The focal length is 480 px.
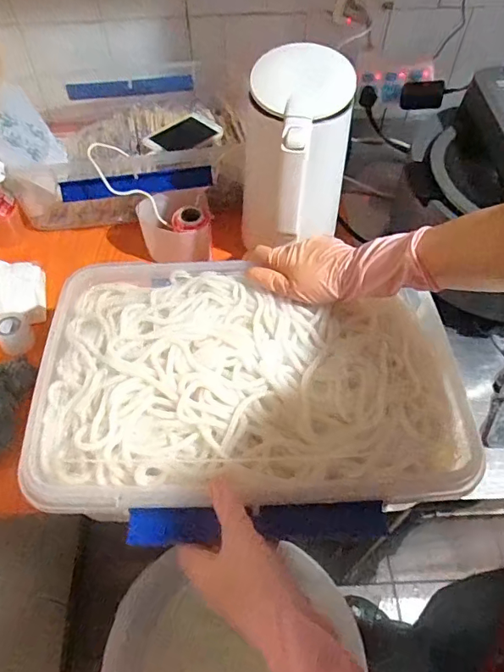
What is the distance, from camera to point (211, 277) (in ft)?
1.820

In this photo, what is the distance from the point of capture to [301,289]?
514mm

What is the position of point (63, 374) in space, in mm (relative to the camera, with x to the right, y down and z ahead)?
(-195, 39, 488)

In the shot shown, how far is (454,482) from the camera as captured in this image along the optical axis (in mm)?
426

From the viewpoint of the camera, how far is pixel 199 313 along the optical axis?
52.7 cm

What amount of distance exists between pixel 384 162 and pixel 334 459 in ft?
2.495

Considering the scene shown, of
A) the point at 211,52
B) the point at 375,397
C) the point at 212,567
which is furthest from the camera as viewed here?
the point at 211,52

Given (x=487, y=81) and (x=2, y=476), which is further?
(x=487, y=81)

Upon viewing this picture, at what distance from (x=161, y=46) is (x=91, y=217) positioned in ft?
1.255

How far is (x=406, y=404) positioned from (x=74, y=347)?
1.138 ft

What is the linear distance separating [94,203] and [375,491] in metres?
0.614

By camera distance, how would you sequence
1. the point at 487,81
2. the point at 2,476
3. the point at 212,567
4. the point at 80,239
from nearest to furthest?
1. the point at 212,567
2. the point at 2,476
3. the point at 487,81
4. the point at 80,239

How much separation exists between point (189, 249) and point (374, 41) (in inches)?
19.81

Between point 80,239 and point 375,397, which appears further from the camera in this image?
point 80,239

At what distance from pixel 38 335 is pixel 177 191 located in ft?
1.002

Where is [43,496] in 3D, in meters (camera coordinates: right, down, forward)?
(-0.182, 0.139, 0.413)

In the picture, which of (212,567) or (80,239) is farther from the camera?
(80,239)

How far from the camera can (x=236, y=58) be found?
2.997ft

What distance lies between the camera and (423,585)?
4.152 feet

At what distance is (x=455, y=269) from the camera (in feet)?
1.419

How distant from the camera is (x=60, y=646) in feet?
3.597

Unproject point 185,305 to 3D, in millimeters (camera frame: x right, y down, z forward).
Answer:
(-74, -34, 531)

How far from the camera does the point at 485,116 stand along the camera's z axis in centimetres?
67.8
